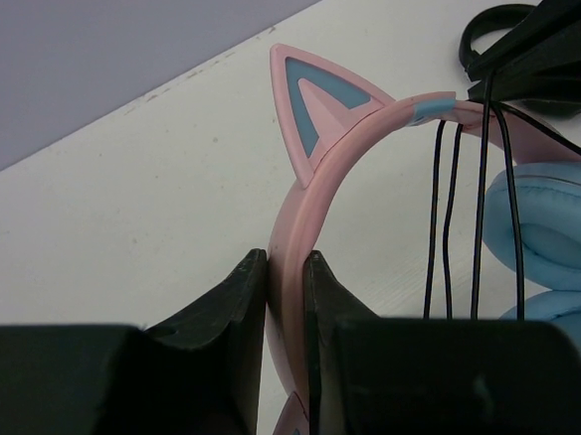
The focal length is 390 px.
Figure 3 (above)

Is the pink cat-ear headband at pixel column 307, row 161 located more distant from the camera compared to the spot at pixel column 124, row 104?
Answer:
no
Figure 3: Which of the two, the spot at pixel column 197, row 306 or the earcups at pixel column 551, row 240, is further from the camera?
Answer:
the earcups at pixel column 551, row 240
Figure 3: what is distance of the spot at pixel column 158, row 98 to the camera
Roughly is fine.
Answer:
63 cm
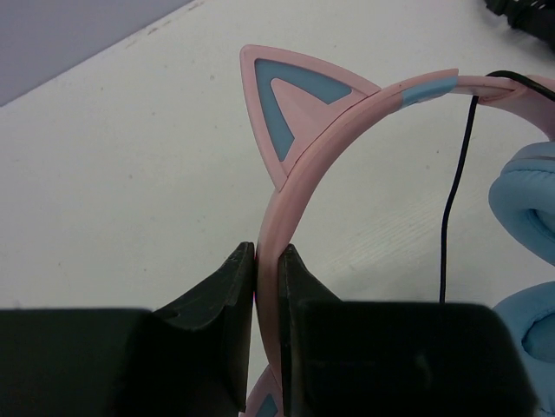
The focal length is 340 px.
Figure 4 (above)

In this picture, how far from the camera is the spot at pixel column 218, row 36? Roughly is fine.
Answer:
51 cm
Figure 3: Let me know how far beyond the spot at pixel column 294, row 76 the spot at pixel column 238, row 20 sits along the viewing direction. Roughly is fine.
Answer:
49 cm
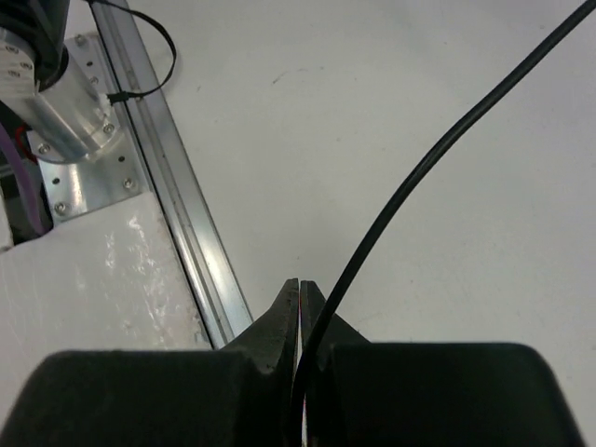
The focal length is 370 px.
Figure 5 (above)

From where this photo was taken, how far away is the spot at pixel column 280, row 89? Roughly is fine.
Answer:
39 cm
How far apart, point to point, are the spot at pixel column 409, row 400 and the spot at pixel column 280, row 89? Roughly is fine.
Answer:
40 cm
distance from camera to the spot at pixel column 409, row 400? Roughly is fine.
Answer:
3 cm
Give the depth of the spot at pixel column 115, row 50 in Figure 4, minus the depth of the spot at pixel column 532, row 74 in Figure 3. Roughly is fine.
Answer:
37 cm
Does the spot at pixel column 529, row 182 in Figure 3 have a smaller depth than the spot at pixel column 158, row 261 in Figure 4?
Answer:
yes
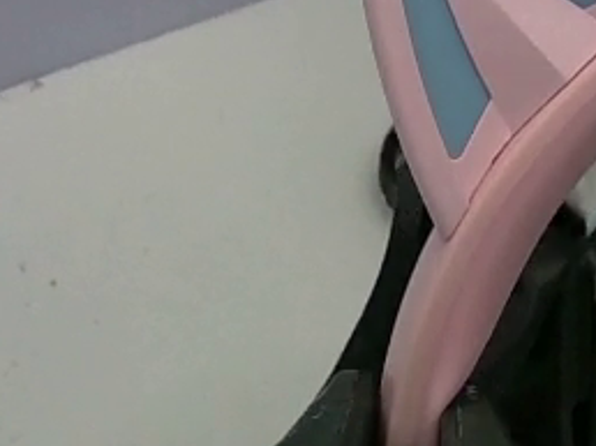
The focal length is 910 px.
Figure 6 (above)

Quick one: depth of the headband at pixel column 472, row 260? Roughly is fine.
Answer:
12 cm
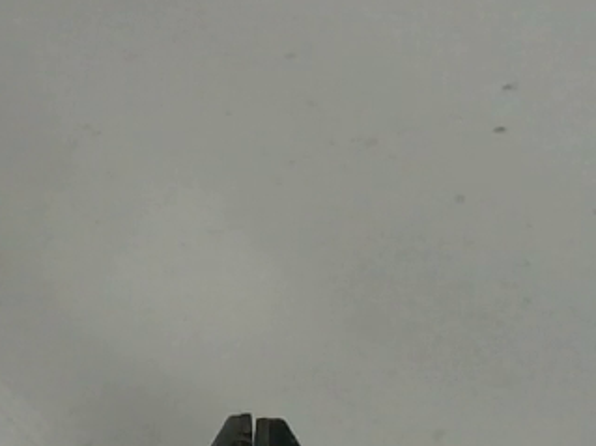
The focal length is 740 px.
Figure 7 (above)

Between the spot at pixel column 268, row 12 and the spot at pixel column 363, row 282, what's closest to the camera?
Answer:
the spot at pixel column 363, row 282
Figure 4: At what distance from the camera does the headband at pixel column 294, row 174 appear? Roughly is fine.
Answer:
12 cm
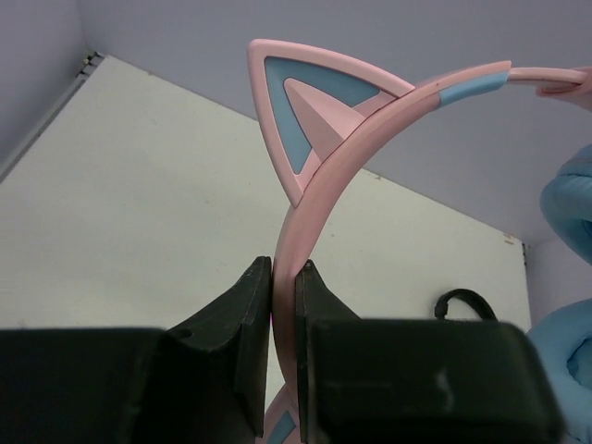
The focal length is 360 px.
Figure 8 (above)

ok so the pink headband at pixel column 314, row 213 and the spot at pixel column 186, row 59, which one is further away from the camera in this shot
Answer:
the spot at pixel column 186, row 59
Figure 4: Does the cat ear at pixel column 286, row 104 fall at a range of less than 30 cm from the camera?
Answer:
yes
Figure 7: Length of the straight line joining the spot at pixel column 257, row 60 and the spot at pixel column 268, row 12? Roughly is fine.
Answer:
3 cm
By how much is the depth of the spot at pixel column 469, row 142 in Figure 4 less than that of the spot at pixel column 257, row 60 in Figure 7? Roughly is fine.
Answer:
7 cm
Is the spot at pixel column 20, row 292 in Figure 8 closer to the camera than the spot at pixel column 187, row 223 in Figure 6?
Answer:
yes
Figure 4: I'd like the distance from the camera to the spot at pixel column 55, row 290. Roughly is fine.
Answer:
42 cm
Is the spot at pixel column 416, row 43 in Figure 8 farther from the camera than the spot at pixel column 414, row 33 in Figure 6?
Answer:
yes
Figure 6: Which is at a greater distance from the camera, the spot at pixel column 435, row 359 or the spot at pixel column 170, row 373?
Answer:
the spot at pixel column 170, row 373
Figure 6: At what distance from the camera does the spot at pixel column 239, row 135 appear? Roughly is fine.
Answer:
80 cm
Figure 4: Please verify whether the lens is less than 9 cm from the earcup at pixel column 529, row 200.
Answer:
no
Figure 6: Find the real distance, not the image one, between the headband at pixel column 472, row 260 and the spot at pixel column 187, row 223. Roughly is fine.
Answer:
62 cm
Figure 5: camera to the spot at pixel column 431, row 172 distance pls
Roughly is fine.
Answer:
37 cm
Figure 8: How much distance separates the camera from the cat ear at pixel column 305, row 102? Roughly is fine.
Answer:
12 cm
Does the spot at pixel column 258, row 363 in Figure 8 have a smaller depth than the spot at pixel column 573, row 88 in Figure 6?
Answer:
yes
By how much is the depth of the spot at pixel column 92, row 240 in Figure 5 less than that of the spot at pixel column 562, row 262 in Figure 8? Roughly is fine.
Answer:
57 cm
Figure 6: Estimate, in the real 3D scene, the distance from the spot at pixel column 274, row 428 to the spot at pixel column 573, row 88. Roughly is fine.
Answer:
53 cm
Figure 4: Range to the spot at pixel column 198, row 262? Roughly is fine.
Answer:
40 cm
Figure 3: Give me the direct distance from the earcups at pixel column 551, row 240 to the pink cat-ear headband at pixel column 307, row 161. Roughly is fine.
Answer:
14 cm
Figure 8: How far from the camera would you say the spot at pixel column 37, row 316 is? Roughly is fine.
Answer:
51 cm
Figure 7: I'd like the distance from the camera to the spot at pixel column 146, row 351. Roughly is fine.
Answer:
40 cm
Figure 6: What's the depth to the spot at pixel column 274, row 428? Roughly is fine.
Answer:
62 cm
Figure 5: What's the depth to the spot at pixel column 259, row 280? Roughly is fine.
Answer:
33 cm
